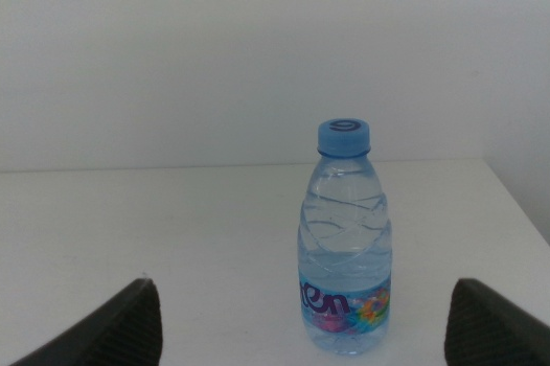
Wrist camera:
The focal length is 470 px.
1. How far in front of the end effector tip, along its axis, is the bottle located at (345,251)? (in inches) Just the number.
6.6
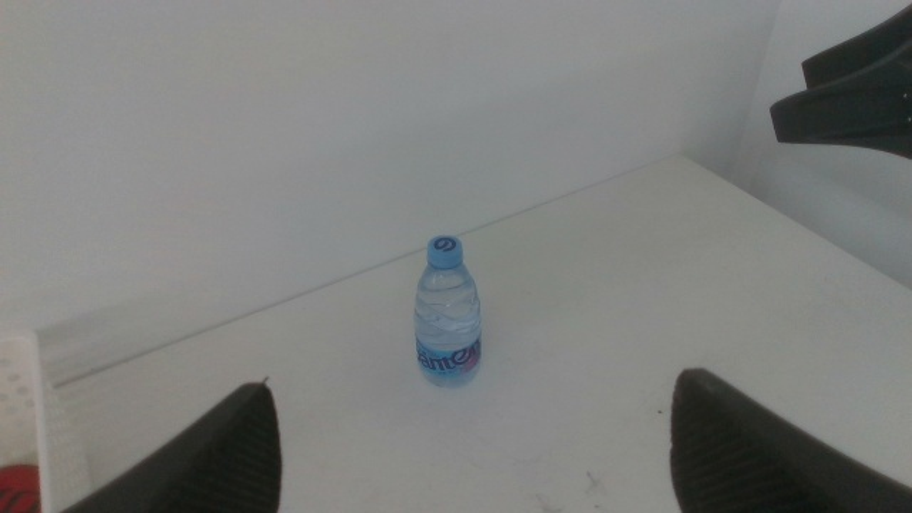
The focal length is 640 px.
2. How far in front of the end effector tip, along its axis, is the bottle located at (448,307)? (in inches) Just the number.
16.2
